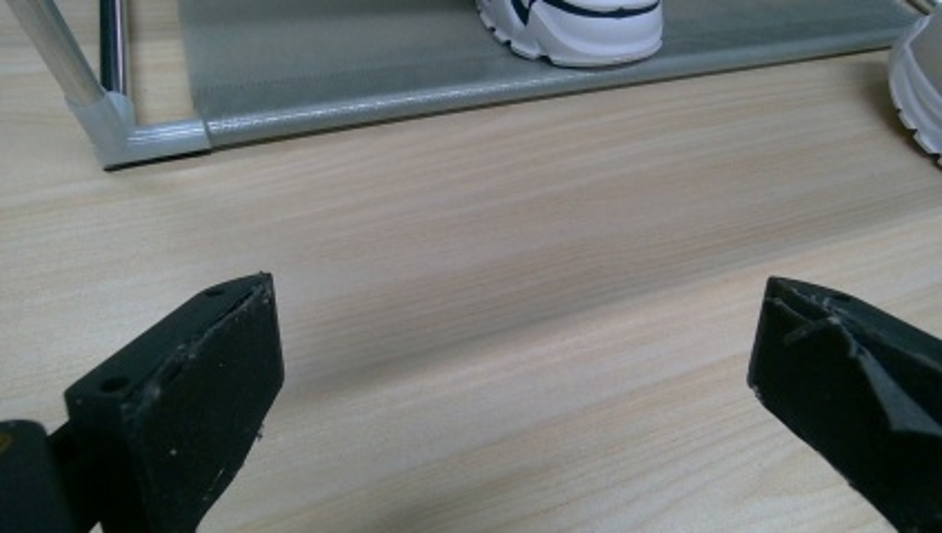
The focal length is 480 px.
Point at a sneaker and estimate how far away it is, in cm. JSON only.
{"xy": [580, 32], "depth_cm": 20.9}
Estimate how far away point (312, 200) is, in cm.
17.6
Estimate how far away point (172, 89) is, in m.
0.191
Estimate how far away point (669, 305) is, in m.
0.176
